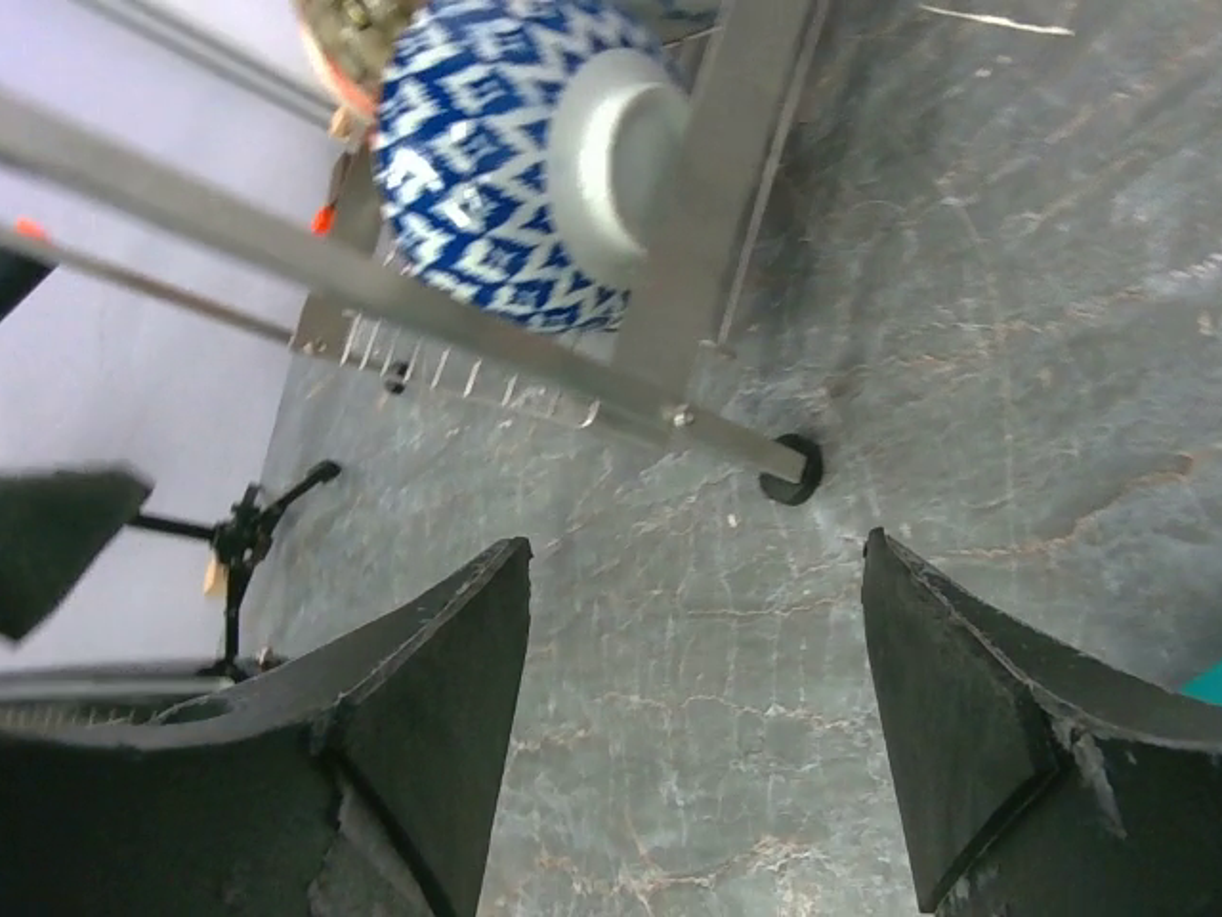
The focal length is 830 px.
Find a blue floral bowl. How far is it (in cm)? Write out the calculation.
Location: (531, 113)
Edge pixels: (381, 102), (656, 195)
Apparent span = √((656 - 381)² + (195 - 102)²) = 290 px
True span ≈ 7.9 cm
Distance from the camera = focal length · true span / apparent span = 830 · 7.9 / 290 = 22.6 cm
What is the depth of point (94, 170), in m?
0.136
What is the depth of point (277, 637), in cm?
61.5
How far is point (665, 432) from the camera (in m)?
0.231
